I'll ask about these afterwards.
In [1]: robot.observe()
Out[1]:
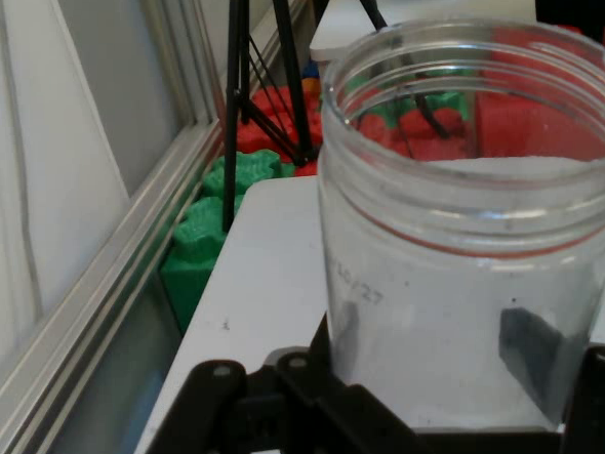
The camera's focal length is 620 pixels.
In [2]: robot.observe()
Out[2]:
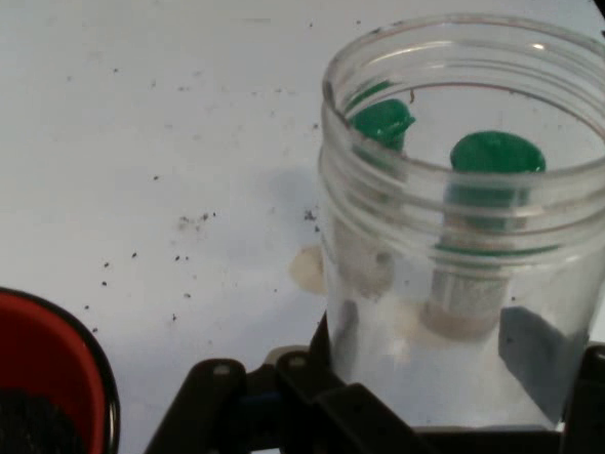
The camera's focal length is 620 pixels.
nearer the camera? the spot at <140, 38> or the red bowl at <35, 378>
red bowl at <35, 378>
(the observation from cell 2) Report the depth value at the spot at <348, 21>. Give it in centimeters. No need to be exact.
55
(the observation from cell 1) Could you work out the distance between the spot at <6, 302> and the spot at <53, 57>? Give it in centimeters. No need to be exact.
31
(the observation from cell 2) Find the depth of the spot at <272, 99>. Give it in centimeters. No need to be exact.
46
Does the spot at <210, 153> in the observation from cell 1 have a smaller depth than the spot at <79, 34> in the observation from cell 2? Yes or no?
No.
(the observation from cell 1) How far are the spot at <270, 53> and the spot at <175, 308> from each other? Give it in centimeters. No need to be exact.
80
